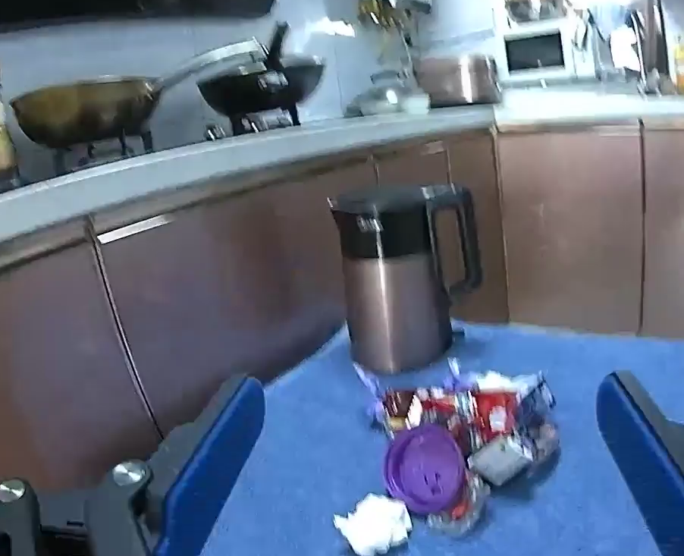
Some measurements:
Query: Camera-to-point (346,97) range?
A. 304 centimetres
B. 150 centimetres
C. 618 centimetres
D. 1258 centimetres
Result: B.
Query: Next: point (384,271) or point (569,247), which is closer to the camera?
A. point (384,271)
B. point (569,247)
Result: A.
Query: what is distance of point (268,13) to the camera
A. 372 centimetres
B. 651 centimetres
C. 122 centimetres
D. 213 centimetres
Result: C.
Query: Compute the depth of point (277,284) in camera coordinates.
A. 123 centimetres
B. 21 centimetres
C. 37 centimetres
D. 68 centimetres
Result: D.
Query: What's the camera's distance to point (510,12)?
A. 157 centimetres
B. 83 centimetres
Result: A.
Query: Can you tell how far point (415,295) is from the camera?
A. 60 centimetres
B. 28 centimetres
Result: A.
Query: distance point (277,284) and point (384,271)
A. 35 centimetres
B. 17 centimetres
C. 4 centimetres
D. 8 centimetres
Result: B.
